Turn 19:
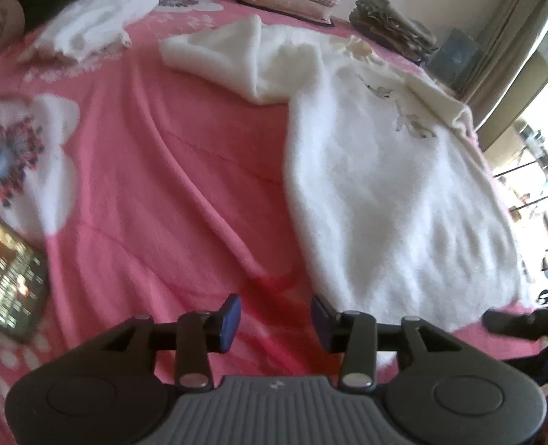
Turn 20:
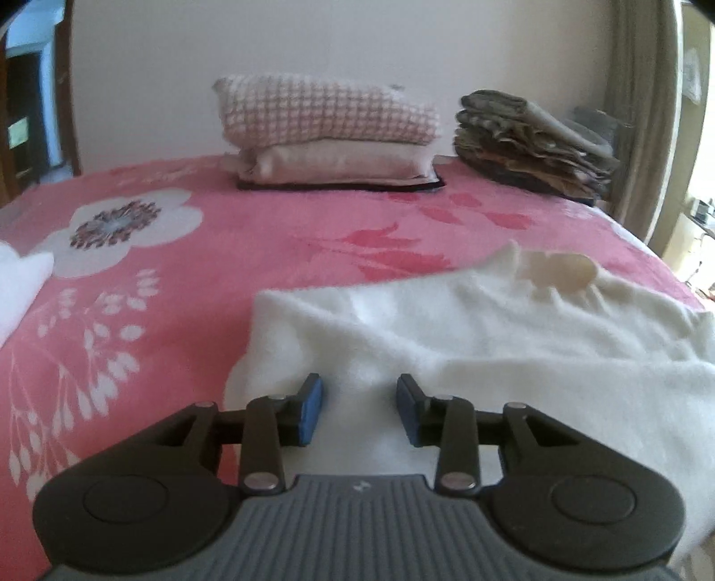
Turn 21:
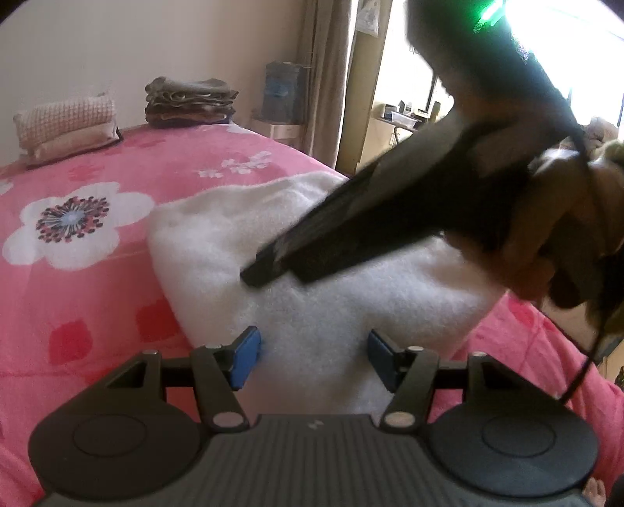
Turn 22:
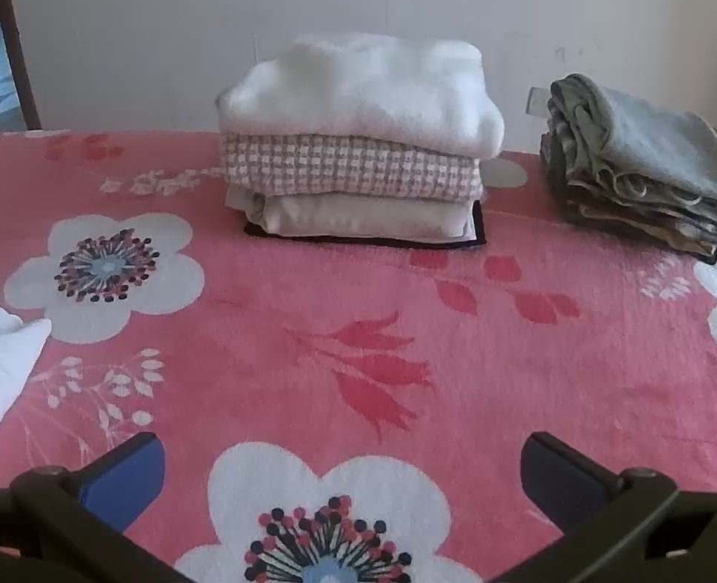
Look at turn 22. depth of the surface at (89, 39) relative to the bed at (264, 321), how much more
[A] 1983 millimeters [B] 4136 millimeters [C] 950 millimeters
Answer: [C] 950 millimeters
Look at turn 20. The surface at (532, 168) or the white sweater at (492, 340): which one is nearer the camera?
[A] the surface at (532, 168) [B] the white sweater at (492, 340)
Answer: [B] the white sweater at (492, 340)
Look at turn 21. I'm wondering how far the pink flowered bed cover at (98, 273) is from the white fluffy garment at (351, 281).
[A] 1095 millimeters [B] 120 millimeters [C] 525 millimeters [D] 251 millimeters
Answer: [D] 251 millimeters
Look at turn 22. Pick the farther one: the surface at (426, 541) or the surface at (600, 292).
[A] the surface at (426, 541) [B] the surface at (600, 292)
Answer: [B] the surface at (600, 292)
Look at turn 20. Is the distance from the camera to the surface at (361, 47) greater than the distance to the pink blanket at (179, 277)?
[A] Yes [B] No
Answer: [A] Yes
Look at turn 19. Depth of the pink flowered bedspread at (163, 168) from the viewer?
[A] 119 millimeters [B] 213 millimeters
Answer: [B] 213 millimeters
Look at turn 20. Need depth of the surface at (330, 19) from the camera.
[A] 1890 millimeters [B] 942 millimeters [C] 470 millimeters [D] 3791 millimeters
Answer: [B] 942 millimeters
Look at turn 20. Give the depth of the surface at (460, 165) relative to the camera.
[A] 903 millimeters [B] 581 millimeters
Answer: [B] 581 millimeters
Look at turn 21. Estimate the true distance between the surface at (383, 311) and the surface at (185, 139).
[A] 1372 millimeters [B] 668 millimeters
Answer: [B] 668 millimeters
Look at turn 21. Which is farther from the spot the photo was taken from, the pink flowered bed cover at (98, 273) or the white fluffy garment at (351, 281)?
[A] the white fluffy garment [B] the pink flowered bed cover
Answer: [B] the pink flowered bed cover
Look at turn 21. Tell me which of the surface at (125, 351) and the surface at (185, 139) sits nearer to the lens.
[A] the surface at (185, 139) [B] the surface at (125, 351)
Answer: [B] the surface at (125, 351)
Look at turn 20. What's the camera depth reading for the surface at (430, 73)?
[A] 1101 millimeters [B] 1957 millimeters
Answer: [A] 1101 millimeters
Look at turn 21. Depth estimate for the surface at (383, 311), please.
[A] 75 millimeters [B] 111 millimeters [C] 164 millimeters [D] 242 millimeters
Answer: [C] 164 millimeters
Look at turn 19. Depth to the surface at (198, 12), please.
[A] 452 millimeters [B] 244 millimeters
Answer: [A] 452 millimeters
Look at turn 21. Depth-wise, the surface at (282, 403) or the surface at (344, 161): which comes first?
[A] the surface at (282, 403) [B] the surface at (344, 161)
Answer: [A] the surface at (282, 403)
